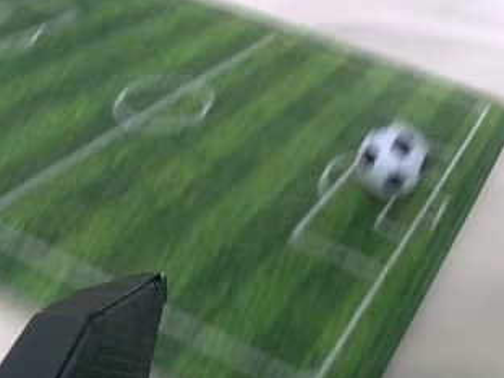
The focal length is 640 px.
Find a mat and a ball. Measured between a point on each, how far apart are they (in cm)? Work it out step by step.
Mat: at (60, 176), depth ≈ 19.5 cm
Ball: at (391, 159), depth ≈ 22.0 cm
Gap across the image ≈ 10.4 cm
Depth gap = 22.0 - 19.5 = 2.5 cm
Total distance = √(gap across the image² + depth gap²) = √(10.4² + 2.5²) = 10.7 cm
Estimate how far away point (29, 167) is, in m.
0.196
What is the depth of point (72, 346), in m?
0.070
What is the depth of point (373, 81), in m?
0.278
